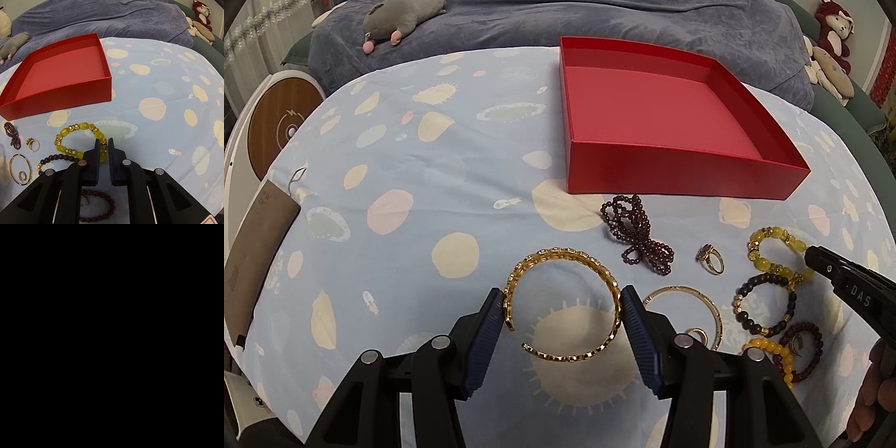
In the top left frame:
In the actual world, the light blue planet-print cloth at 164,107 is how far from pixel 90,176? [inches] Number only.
6.1

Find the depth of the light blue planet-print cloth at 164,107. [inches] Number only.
6.6

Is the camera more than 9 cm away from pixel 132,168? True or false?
False

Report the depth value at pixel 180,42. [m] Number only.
0.674

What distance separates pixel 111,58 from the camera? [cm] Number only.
25.0

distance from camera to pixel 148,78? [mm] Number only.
205

